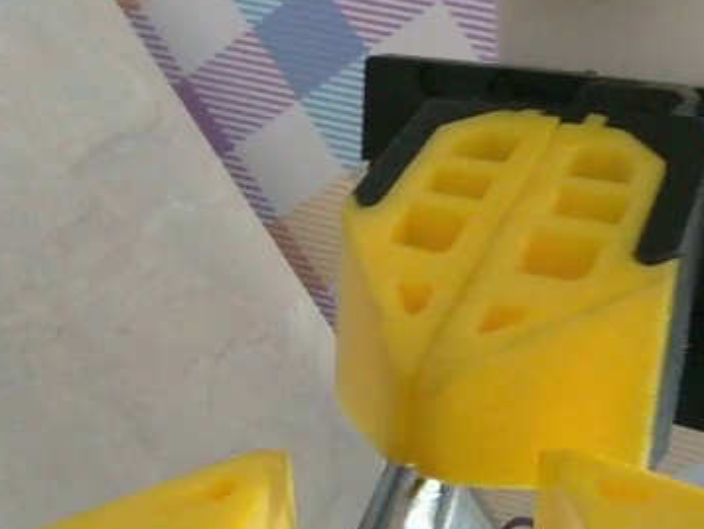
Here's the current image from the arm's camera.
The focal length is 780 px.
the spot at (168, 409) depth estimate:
50.8 cm
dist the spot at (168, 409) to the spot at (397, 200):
42.1 cm
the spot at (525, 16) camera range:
15.5 cm
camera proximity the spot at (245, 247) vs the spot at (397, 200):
the spot at (397, 200)
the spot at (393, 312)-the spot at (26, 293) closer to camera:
the spot at (393, 312)
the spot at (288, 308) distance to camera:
70.7 cm
